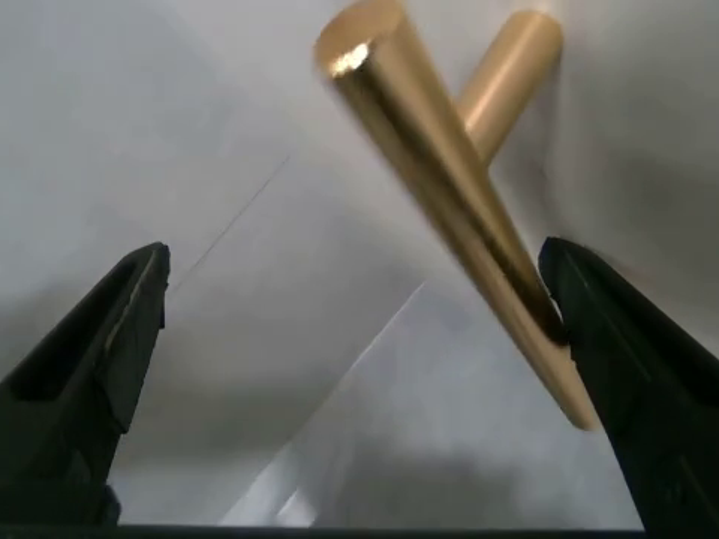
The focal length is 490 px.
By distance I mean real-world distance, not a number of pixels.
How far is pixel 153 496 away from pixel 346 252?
0.495m

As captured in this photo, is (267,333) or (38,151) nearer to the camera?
(38,151)

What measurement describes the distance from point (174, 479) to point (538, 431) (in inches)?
21.65

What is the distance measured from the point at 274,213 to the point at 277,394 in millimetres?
333

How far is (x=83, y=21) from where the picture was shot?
39.0 cm

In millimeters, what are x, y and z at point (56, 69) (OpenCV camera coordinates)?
(-258, -170, 396)

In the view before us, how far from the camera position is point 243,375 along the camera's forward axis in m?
0.703

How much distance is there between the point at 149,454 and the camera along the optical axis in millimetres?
693

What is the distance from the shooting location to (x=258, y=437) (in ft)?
2.650

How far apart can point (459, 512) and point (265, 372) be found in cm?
34.3

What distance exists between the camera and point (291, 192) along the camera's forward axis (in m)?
0.575

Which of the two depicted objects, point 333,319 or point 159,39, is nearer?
point 159,39

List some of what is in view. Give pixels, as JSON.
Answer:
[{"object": "gold handle", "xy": [456, 195]}]

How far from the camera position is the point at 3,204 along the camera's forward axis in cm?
42.3

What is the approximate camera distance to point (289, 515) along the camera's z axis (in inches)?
35.24

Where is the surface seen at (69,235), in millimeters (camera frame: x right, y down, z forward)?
(-290, -33, 468)

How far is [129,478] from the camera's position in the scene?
691mm
